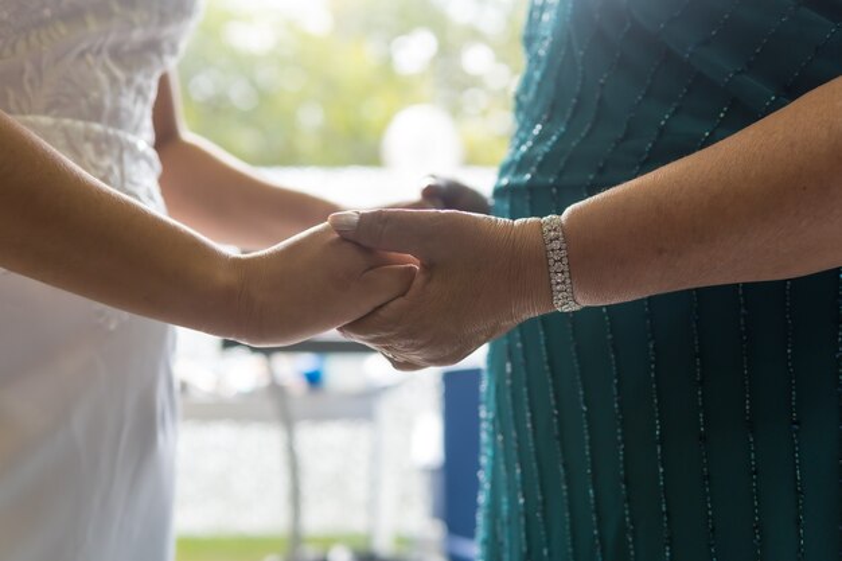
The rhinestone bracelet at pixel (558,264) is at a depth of 97.1 cm.
